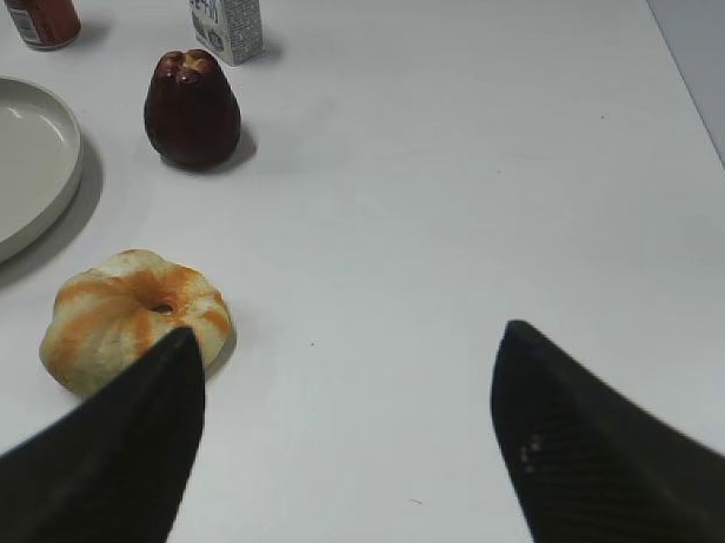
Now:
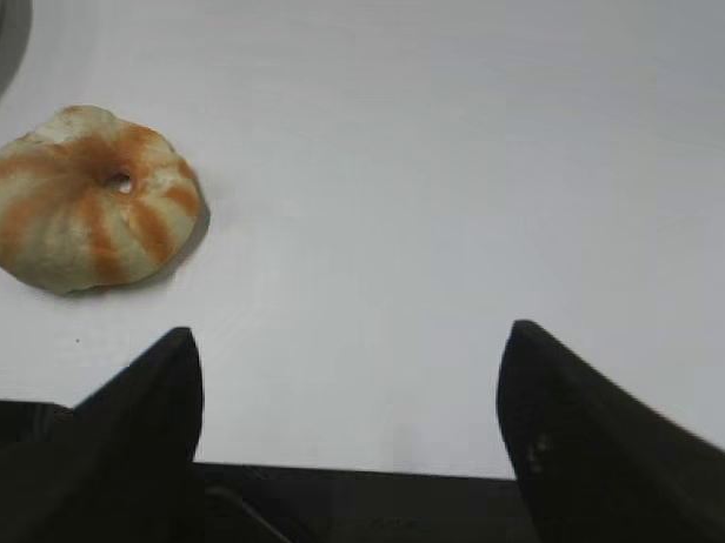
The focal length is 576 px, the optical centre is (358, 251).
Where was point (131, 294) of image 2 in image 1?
hidden
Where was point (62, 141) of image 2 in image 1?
[119, 274]
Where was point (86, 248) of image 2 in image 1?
[132, 357]
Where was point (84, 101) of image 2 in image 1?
[137, 250]
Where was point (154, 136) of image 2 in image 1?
[195, 275]
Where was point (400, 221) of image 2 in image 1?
[403, 342]
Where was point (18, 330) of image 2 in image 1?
hidden
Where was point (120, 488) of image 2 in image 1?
on the gripper
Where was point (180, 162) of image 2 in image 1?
[216, 293]
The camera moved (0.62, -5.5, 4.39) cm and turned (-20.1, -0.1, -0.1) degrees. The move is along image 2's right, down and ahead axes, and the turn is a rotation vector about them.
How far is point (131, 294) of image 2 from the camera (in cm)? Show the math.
In image 1: hidden, so can't triangulate
Depth ≈ 31.5 cm
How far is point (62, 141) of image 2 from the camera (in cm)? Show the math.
In image 1: (119, 274)
Lens distortion: small
Without the rotation = (119, 274) rotated by (20.1, 0.1, 0.1) degrees = (109, 66)
Disparity in y = 66 - 141 = -75 px
Pixels from centre = 66 - 251 = -185 px
Depth = (focal length × move down - pixels from centre × move ahead) / disparity = (576 × (-5.5) - (-185) × 4.39) / (-75) = (-3168 - (-812.15)) / (-75) = -2355.85 / (-75) = 31.4 cm
